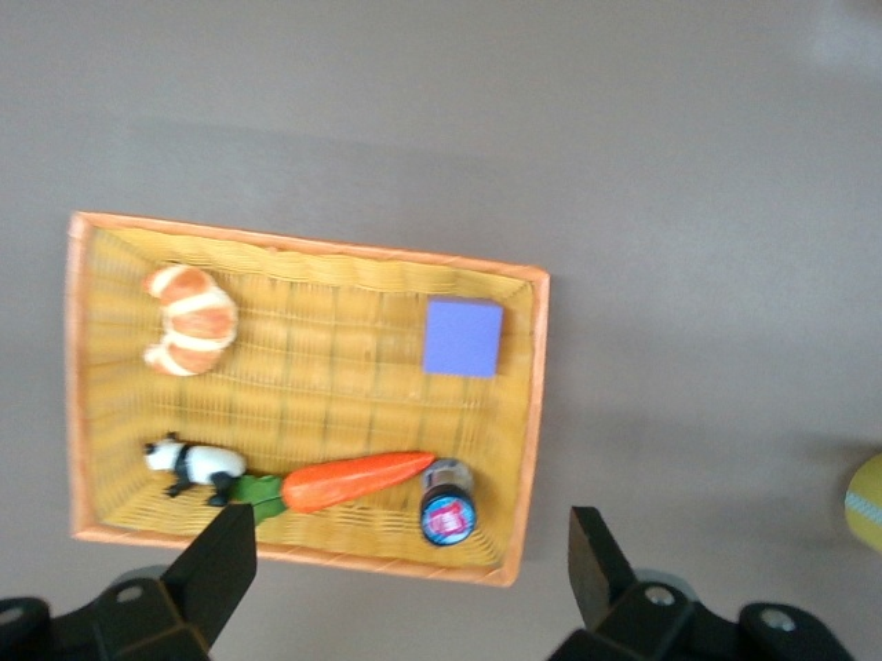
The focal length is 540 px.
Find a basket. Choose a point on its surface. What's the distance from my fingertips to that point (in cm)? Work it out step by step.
Where the fingertips would meet: at (411, 538), depth ≈ 16.4 cm
Basket: at (320, 382), depth ≈ 51.1 cm
Forward = object depth − fingertip depth = 51.1 − 16.4 = 34.7 cm
Right of the fingertips ≈ -10.9 cm
Down from the fingertips ≈ -1.8 cm
Total distance = √(forward² + right² + down²) = √(34.7² + (-10.9)² + (-1.8)²) = 36.4 cm
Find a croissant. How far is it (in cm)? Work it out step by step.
Location: (200, 317)
Edge pixels: (190, 266), (190, 375)
Size in pixels = 375 − 266 = 109 px
Actual size ≈ 9.5 cm
Depth = focal length × actual size / size in pixels = 540 × 9.5 / 109 = 47.1 cm
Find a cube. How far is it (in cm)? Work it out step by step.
Location: (463, 327)
Edge pixels: (459, 374), (466, 299)
Size in pixels = √((466 − 459)² + (374 − 299)²) = 75 px
Actual size ≈ 6.3 cm
Depth = focal length × actual size / size in pixels = 540 × 6.3 / 75 = 45.4 cm
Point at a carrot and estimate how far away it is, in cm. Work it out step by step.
Location: (323, 485)
Edge pixels: (283, 497), (427, 452)
Size in pixels = √((427 − 283)² + (497 − 452)²) = 151 px
Actual size ≈ 13.6 cm
Depth = focal length × actual size / size in pixels = 540 × 13.6 / 151 = 48.6 cm
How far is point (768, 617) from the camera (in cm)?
9.6
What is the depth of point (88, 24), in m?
0.472
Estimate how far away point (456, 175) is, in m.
0.495
